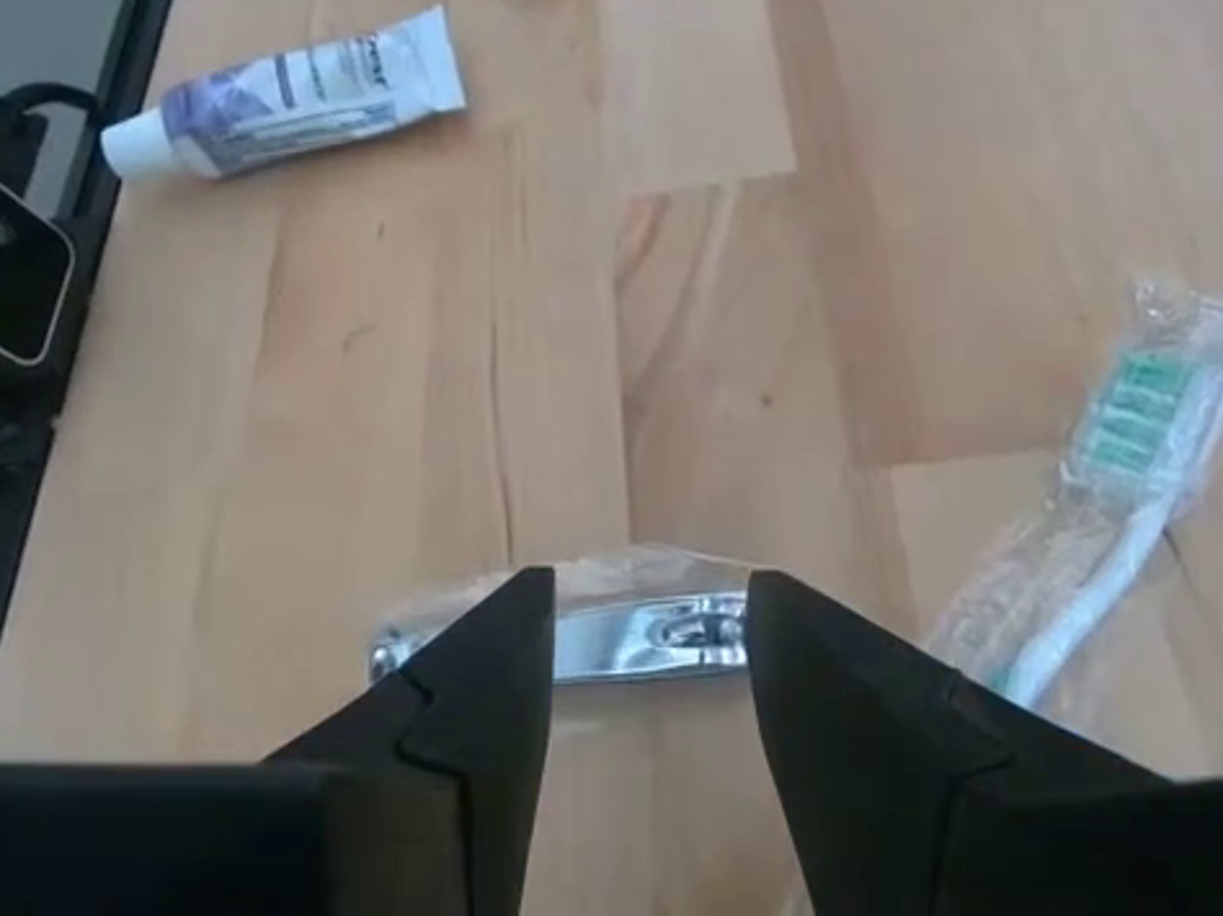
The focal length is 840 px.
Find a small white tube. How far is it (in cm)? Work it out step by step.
Position in the image: (316, 99)
Edge pixels: (108, 158), (452, 58)
Size in the image = √((452 - 108)² + (158 - 58)²) = 358 px
Real size ≈ 9.9 cm
Depth = focal length · real size / size in the image = 840 · 9.9 / 358 = 23.2 cm
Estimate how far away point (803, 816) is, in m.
0.086
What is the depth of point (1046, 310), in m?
0.173
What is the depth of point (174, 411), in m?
0.210
